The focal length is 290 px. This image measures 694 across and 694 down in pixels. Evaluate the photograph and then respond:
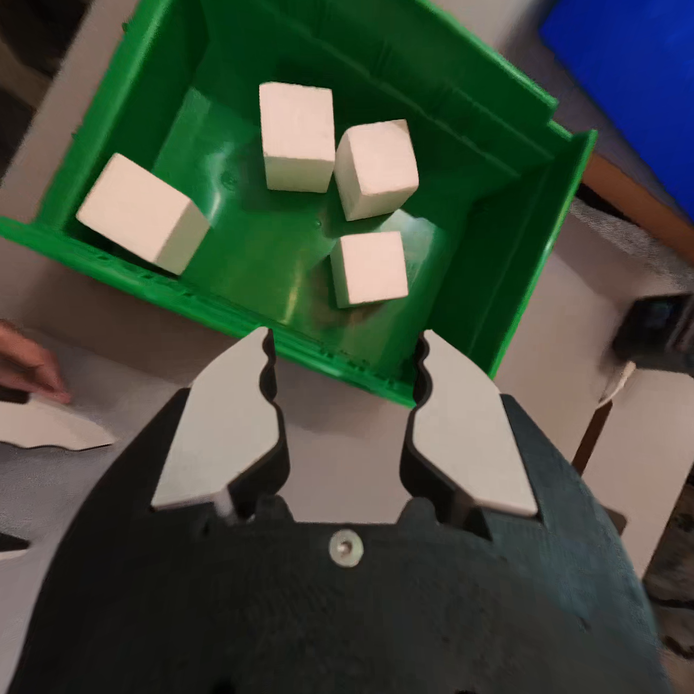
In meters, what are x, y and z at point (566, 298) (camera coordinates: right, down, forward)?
(0.238, -0.052, 0.315)

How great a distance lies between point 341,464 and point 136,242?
23.8 centimetres

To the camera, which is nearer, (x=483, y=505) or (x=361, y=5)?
(x=483, y=505)

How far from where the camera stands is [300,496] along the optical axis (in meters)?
0.271

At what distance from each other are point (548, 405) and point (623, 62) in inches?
11.76

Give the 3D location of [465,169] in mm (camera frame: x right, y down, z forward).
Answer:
(101, -152, 250)

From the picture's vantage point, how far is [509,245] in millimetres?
217

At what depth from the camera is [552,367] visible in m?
0.318

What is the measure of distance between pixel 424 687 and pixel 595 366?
39.9 centimetres

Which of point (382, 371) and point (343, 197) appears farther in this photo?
point (382, 371)

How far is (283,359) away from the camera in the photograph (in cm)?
26.0

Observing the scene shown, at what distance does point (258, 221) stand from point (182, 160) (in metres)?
0.071

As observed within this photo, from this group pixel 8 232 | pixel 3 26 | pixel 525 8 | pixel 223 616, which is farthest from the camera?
pixel 3 26

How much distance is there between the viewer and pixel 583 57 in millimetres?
236

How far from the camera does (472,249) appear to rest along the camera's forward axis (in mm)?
258

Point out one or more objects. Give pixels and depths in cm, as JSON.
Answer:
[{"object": "green bin", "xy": [534, 239], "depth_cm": 19.8}, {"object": "blue bin", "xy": [630, 76], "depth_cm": 22.7}]

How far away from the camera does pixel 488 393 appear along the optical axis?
91mm

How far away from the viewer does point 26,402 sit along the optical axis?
15.8 centimetres
